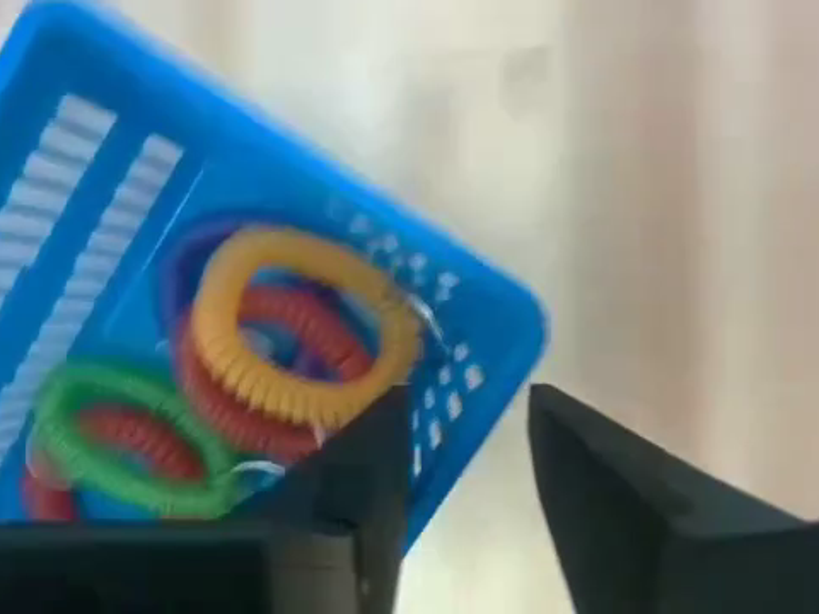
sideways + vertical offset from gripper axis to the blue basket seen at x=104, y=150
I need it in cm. 8.1 centimetres to the left / 4.7 centimetres up.
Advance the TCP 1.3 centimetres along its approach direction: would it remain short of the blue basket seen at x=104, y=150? Yep.
